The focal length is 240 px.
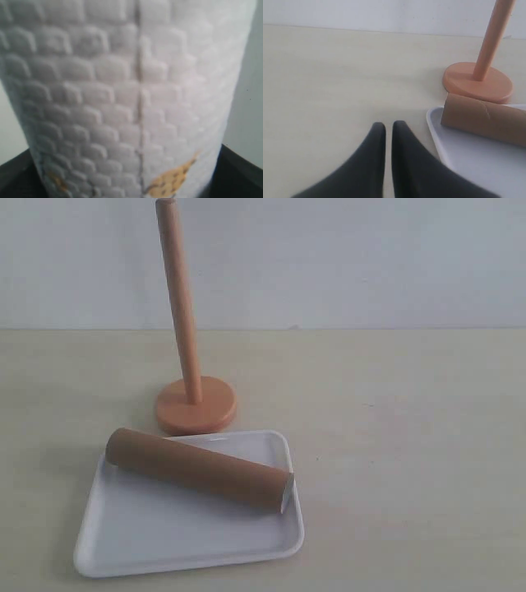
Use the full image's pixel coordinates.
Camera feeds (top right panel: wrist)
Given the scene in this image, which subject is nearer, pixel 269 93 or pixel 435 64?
pixel 269 93

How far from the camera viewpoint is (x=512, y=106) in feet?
1.412

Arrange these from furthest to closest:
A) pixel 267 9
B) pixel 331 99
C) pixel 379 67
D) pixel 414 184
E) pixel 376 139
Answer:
pixel 267 9 > pixel 379 67 > pixel 331 99 > pixel 376 139 > pixel 414 184

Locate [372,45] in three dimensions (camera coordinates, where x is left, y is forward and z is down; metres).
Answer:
(0.056, 0.600, -0.135)

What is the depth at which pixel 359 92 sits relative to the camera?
0.438m

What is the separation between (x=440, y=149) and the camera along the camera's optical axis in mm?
340

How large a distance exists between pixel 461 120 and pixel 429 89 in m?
0.129

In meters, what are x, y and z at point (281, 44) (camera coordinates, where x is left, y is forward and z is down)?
(0.271, 0.564, -0.128)

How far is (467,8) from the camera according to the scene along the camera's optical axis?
63.1 cm

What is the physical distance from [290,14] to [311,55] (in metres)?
0.190

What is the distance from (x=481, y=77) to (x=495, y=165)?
184 mm

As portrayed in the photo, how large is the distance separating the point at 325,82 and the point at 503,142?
0.321 meters

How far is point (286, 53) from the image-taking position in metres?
0.535

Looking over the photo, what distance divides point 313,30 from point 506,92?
503 mm

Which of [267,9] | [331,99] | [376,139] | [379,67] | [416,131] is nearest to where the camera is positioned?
[376,139]

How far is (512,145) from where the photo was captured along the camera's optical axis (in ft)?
1.183

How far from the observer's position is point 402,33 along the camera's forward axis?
0.675 metres

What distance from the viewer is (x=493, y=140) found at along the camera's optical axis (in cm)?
36.5

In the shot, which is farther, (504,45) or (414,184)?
(504,45)

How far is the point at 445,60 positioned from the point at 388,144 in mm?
473

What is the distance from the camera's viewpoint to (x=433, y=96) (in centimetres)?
44.5

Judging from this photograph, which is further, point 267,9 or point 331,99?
point 267,9

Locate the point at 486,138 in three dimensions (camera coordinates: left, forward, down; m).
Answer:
(-0.137, 0.367, 0.058)
